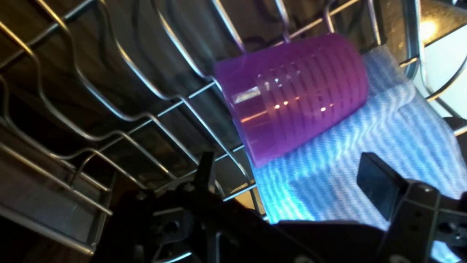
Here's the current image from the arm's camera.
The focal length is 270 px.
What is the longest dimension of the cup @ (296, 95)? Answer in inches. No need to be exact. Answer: Approx. 3 inches.
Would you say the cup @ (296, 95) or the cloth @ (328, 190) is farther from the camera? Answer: The cloth.
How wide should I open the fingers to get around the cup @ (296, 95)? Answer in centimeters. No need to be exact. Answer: Approx. 6 centimeters.
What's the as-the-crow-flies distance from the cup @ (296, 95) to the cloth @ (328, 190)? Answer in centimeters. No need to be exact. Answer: Approx. 7 centimeters.
